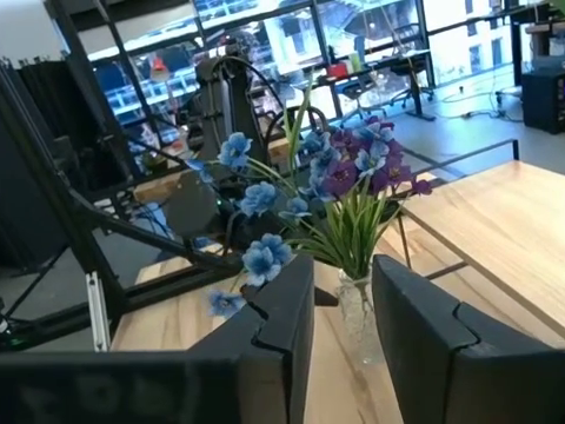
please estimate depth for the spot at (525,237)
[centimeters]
about 38 centimeters
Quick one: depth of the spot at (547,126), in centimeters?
about 301 centimeters
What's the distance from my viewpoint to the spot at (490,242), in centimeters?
about 39 centimeters
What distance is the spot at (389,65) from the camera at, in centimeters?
about 457 centimeters
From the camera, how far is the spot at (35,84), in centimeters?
about 291 centimeters
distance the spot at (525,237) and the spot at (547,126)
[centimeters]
about 338 centimeters
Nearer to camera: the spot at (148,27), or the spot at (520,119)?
the spot at (520,119)
